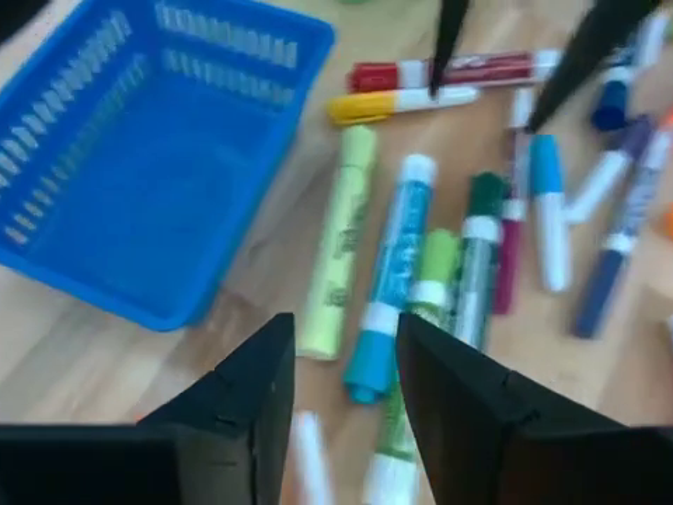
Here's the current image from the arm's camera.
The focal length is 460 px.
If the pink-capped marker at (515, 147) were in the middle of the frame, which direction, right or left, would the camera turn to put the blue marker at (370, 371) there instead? left
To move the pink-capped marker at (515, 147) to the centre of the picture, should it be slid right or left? left
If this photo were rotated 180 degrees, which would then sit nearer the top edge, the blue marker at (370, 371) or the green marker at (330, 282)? the blue marker
